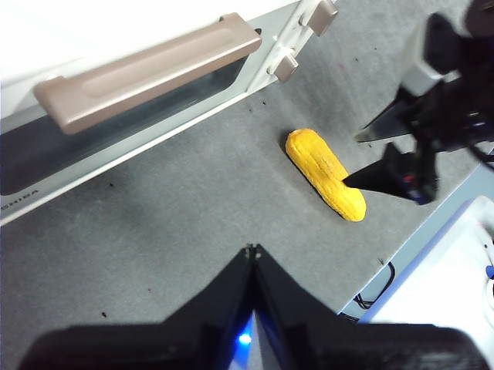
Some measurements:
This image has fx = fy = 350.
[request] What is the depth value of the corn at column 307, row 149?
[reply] around 418 mm
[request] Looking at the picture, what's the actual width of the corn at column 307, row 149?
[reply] around 43 mm
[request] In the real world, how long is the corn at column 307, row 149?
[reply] around 135 mm
